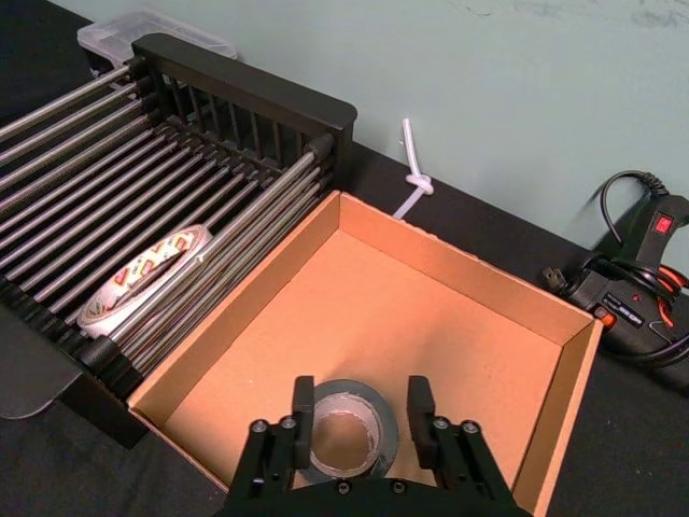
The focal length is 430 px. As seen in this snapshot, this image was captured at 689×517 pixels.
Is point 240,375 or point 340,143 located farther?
point 340,143

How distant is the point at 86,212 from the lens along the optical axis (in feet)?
1.121

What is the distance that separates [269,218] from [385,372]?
124 millimetres

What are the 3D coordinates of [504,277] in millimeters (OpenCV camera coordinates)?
(104, 8, 280)

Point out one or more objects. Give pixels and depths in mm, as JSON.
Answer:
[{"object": "silver tape", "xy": [345, 439], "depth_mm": 247}]

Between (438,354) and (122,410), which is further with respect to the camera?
(438,354)

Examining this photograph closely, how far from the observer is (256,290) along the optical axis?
0.908 feet

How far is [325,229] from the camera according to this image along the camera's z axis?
0.328 m

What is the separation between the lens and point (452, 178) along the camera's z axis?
390 mm

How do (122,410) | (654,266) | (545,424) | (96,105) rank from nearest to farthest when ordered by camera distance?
(122,410)
(545,424)
(654,266)
(96,105)

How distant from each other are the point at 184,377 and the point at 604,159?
318 millimetres

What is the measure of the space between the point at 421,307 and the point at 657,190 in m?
0.179

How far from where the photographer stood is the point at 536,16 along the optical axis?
269mm

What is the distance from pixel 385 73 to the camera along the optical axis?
0.361m

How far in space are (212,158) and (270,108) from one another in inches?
3.71

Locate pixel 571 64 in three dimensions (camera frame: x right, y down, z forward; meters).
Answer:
(0.147, -0.131, 0.275)

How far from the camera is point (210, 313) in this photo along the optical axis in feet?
0.818

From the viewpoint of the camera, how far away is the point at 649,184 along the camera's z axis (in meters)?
0.290
